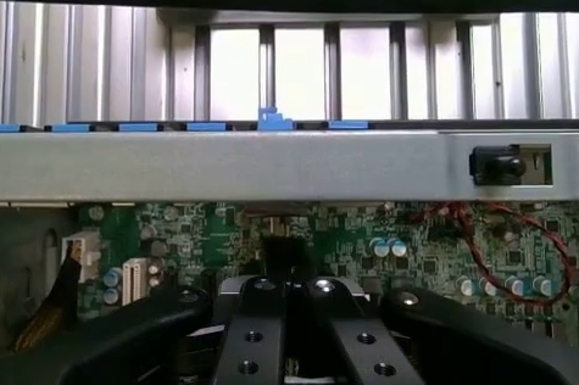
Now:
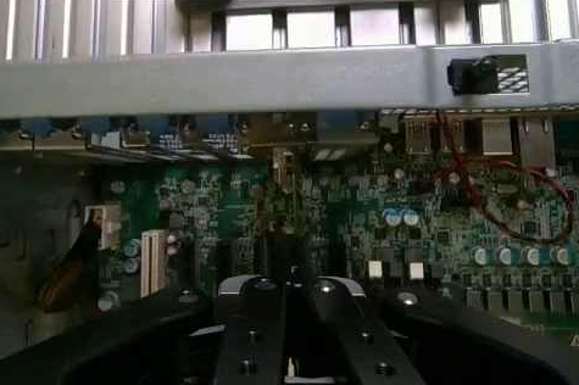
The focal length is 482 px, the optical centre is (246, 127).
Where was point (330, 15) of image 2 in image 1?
[320, 31]
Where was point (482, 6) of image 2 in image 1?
[473, 28]
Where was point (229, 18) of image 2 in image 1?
[214, 33]
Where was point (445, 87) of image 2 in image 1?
[466, 177]
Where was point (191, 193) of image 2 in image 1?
[174, 220]
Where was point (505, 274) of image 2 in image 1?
[489, 303]
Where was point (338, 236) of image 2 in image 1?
[325, 265]
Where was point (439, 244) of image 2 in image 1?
[426, 273]
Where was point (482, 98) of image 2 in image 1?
[504, 189]
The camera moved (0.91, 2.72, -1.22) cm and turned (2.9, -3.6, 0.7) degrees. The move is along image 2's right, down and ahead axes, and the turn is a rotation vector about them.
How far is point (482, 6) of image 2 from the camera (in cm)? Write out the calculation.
Same point in image 1: (473, 28)
Lens distortion: small
Without the rotation = (473, 28) rotated by (-2.9, 3.6, -0.7) degrees = (508, 47)
Disparity in y = 47 − 6 = 41 px
Pixels from centre = 47 − 127 = -80 px
Depth = (focal length × move down − pixels from centre × move ahead) ÷ disparity = (482 × 2.72 − (-80) × (-1.22)) ÷ 41 = (1311.04 − 97.6) ÷ 41 = 1213.44 ÷ 41 = 29.6 cm
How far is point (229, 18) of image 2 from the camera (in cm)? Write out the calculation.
Same point in image 1: (214, 33)
Lens distortion: small
Without the rotation = (214, 33) rotated by (-2.9, 3.6, -0.7) degrees = (243, 58)
Disparity in y = 58 − 18 = 40 px
Pixels from centre = 58 − 127 = -69 px
Depth = (focal length × move down − pixels from centre × move ahead) ÷ disparity = (482 × 2.72 − (-69) × (-1.22)) ÷ 40 = (1311.04 − 84.18) ÷ 40 = 1226.86 ÷ 40 = 30.7 cm
